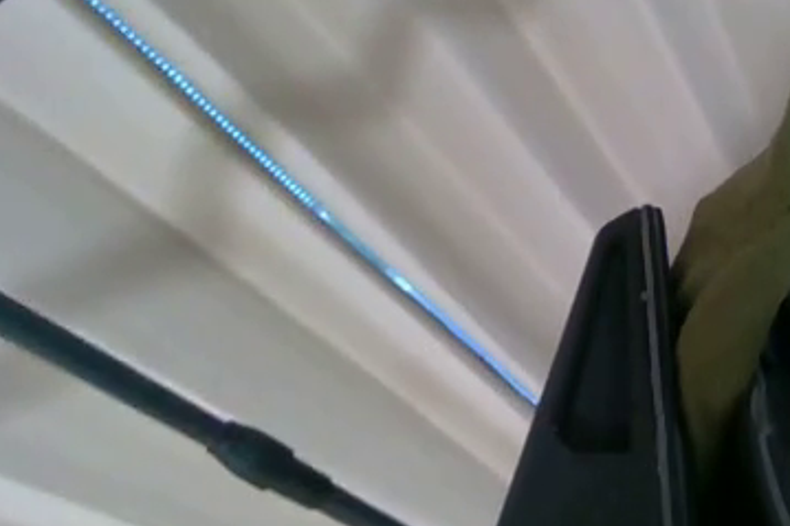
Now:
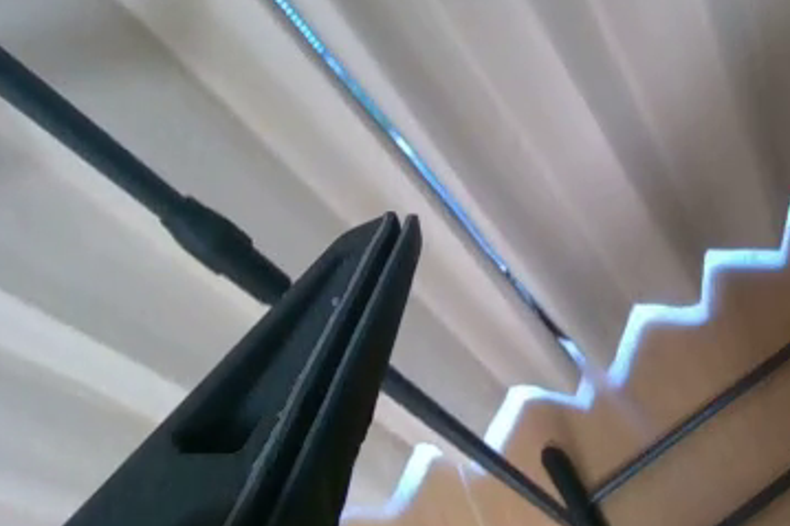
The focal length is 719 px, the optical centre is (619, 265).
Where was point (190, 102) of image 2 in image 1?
[226, 294]
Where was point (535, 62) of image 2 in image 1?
[549, 212]
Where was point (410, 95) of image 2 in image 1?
[432, 259]
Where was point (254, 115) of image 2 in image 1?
[286, 298]
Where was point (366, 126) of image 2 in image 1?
[392, 293]
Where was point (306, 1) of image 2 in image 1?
[328, 191]
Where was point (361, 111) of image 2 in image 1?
[387, 280]
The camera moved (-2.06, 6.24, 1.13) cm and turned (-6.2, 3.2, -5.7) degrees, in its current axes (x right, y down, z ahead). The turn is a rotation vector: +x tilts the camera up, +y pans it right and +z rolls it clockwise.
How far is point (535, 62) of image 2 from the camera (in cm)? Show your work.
Match in image 1: (549, 212)
Lens distortion: small
Corrected for the turn = (549, 212) rotated by (6.2, -3.2, 5.7) degrees = (517, 123)
Shift in y = 123 - 62 = 61 px
Pixels from centre = 123 - 265 = -142 px
Depth = (focal length * move down - pixels from centre * move ahead) / shift = (719 * 6.24 - (-142) * 1.13) / 61 = (4486.56 - (-160.46)) / 61 = 4647.02 / 61 = 76.2 cm
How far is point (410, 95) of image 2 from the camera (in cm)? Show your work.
Match in image 1: (432, 259)
Lens distortion: small
Corrected for the turn = (432, 259) rotated by (6.2, -3.2, 5.7) degrees = (392, 159)
Shift in y = 159 - 95 = 64 px
Pixels from centre = 159 - 265 = -106 px
Depth = (focal length * move down - pixels from centre * move ahead) / shift = (719 * 6.24 - (-106) * 1.13) / 64 = (4486.56 - (-119.78)) / 64 = 4606.34 / 64 = 72.0 cm
